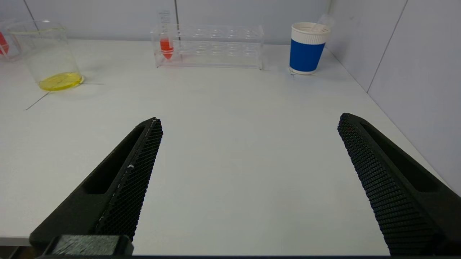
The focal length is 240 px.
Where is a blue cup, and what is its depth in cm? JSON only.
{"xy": [308, 40], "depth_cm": 45.3}
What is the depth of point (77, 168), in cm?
28.3
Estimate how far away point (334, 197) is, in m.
0.26
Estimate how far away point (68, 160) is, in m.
0.29
